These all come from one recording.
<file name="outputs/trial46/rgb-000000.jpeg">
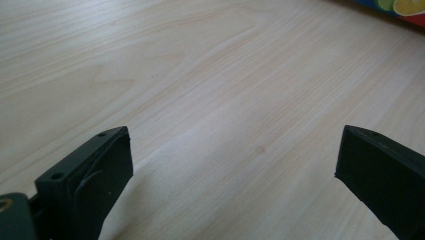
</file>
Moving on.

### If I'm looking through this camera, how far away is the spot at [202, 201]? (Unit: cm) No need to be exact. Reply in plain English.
12 cm.

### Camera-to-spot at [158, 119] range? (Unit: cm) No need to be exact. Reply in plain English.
Around 13 cm.

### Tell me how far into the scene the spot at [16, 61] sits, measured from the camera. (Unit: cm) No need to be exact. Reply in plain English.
That's 13 cm.

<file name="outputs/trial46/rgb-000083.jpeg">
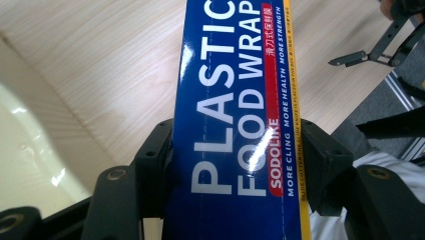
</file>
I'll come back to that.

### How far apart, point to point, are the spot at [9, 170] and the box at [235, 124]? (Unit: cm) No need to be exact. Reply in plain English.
Approximately 32 cm.

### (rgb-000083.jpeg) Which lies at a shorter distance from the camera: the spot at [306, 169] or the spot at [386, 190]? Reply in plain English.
Should be the spot at [386, 190].

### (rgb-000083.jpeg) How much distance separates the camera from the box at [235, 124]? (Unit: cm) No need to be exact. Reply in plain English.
9 cm.

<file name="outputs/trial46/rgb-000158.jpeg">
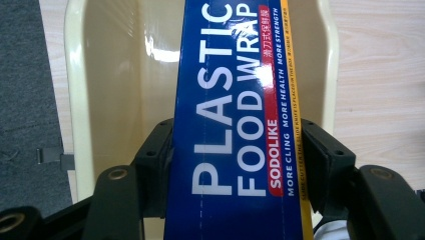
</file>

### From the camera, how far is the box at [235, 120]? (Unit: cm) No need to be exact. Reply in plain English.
About 9 cm.

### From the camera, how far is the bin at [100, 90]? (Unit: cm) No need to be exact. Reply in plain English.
The depth is 15 cm.

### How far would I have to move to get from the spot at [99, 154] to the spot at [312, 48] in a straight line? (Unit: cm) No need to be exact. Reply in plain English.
I'd say 17 cm.

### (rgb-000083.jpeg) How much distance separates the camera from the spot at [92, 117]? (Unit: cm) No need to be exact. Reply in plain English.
Estimated at 29 cm.

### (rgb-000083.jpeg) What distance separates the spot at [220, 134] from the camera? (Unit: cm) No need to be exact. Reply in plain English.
It's roughly 9 cm from the lens.

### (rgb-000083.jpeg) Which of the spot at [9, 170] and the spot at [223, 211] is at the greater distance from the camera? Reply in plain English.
The spot at [9, 170] lies farther out.

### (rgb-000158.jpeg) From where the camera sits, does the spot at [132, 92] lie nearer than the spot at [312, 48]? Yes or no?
No.

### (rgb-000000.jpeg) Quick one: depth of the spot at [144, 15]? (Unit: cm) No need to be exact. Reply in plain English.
Looks like 17 cm.

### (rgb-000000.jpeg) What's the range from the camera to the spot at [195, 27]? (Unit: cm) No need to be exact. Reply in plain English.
I'd estimate 17 cm.

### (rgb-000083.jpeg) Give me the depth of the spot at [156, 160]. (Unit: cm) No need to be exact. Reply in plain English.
It's about 7 cm away.

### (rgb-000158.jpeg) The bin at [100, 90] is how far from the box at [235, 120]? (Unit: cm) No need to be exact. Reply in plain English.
Roughly 10 cm in a straight line.

